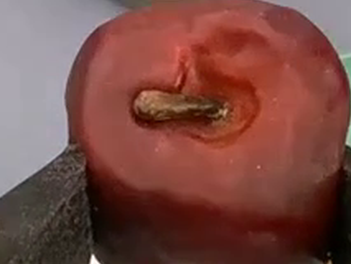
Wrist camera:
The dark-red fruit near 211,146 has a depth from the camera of 9.9 cm.
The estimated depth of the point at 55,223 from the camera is 7.6 cm.
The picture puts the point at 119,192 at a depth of 10.0 cm.
